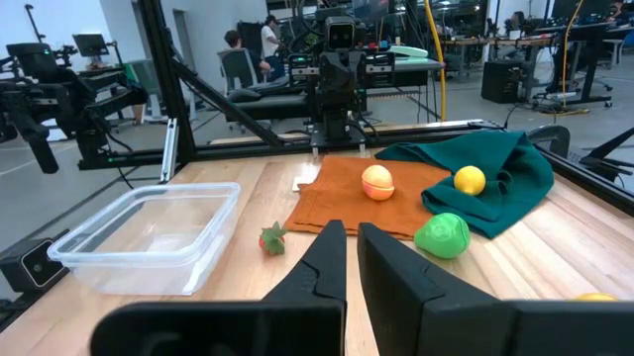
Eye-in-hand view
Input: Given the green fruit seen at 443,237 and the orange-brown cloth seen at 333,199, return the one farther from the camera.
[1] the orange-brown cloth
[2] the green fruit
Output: [1]
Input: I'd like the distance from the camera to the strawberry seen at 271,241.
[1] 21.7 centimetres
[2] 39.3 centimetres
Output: [2]
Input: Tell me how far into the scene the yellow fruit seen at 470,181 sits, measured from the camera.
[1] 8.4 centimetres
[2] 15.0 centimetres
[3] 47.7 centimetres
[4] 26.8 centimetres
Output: [3]
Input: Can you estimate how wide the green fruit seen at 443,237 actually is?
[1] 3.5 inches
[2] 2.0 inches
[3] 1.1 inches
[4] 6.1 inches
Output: [2]
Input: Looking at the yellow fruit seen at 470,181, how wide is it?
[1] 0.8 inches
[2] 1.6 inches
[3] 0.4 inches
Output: [2]
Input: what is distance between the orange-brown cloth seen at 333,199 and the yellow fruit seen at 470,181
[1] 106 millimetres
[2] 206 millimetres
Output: [2]
